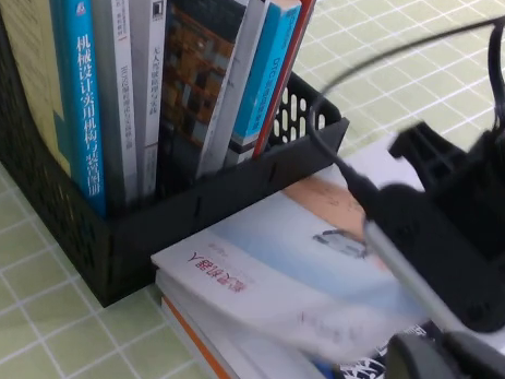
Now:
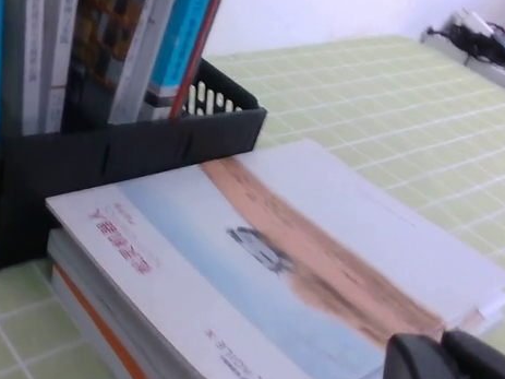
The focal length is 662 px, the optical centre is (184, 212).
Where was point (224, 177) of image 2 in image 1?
[306, 195]
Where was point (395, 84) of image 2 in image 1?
[497, 7]
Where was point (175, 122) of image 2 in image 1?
[258, 159]
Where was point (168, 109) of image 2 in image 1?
[251, 151]
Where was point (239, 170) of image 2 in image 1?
[320, 185]
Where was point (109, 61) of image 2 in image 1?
[195, 124]
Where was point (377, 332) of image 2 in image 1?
hidden
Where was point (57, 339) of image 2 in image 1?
[170, 363]
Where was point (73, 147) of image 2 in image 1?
[169, 209]
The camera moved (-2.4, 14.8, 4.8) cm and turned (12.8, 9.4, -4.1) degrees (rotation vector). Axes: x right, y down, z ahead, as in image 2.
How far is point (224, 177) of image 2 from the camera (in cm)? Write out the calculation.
Match in image 1: (306, 195)
Lens distortion: small
With the camera's turn undone = (306, 195) rotated by (-12.8, -9.4, 4.1) degrees = (193, 349)
Disparity in y = 349 - 177 = 172 px
Pixels from centre = 349 - 212 = 137 px
Depth = (focal length * move down - pixels from centre * move ahead) / disparity = (662 * 14.8 - 137 * 4.8) / 172 = (9797.6 - 657.6) / 172 = 9140 / 172 = 53.1 cm
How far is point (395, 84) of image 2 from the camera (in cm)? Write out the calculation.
Match in image 1: (497, 7)
Lens distortion: small
With the camera's turn undone = (497, 7) rotated by (-12.8, -9.4, 4.1) degrees = (371, 185)
Disparity in y = 185 - 84 = 101 px
Pixels from centre = 185 - 212 = -27 px
Depth = (focal length * move down - pixels from centre * move ahead) / disparity = (662 * 14.8 - (-27) * 4.8) / 101 = (9797.6 - (-129.6)) / 101 = 9927.2 / 101 = 98.3 cm
